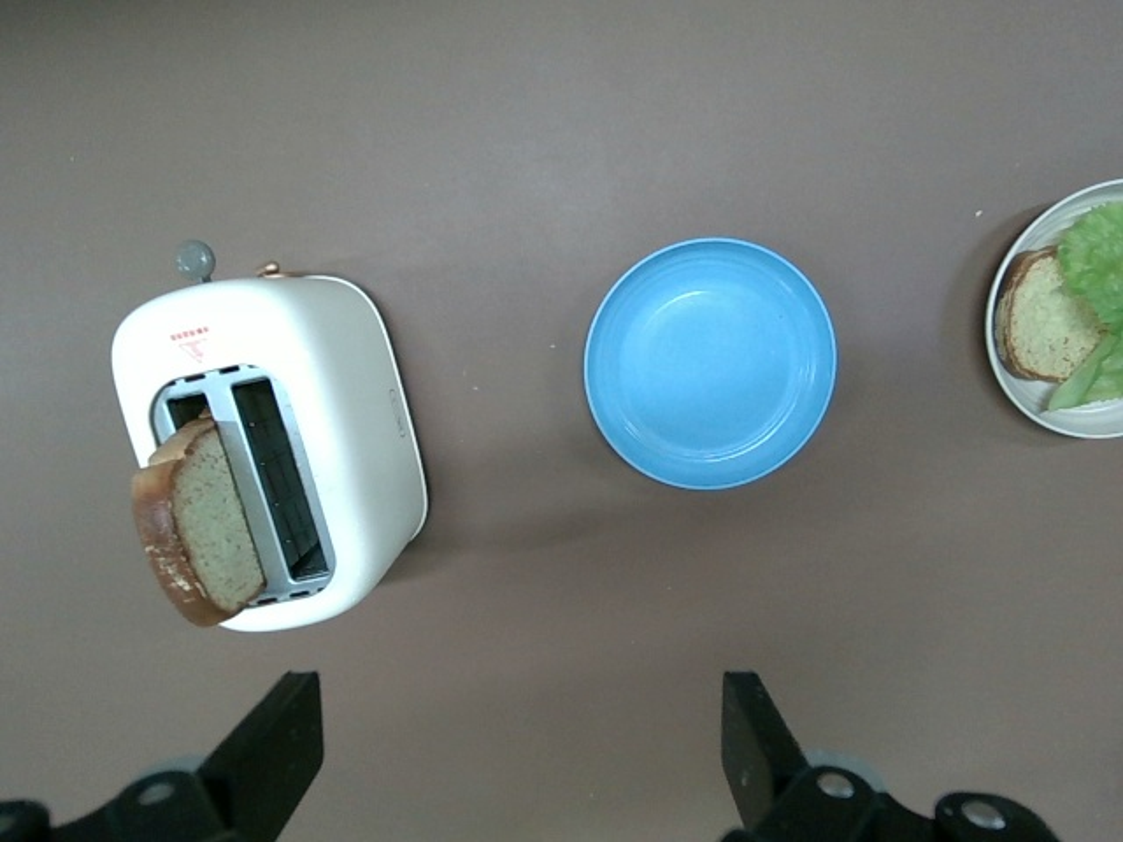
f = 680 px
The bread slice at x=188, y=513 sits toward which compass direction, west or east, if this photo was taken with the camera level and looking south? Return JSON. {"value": "east"}
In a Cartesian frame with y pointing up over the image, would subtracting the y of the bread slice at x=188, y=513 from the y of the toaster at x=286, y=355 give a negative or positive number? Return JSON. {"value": "positive"}
